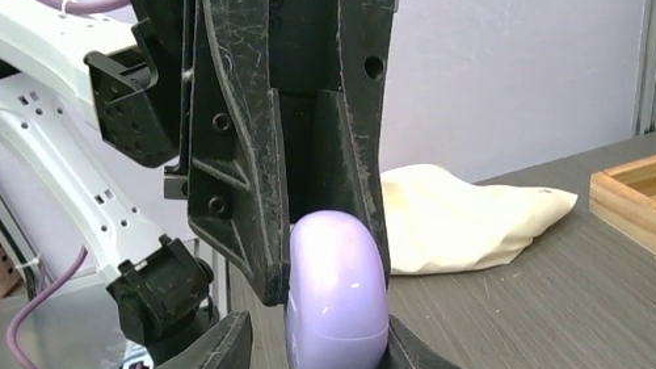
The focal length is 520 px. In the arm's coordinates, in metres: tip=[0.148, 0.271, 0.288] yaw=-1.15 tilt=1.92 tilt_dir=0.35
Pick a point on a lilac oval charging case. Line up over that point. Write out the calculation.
Lilac oval charging case: at (339, 309)
Going straight down, the gripper lands at: (310, 323)
Error right in the picture ≈ 0.011 m
Error up in the picture ≈ -0.024 m (measured in the arm's xy plane; from this camera angle, the point appears above the landing spot)
Picture right, in the arm's axes = (cos(yaw), sin(yaw)) = (cos(-1.15), sin(-1.15)) = (0.408, -0.913)
Picture up, in the arm's axes = (-sin(yaw), cos(yaw)) = (0.913, 0.408)
Move = error right · picture right + error up · picture up = 0.011 · (0.408, -0.913) + (-0.024) · (0.913, 0.408) = (-0.017, -0.020) m
Goal = tip + move = (0.148, 0.271) + (-0.017, -0.020) = (0.131, 0.251) m
Distance to move = √((-0.017)² + (-0.020)²) = 0.026 m
Lined up already (within 0.02 m)? 0.026 ≥ 0.02, so no
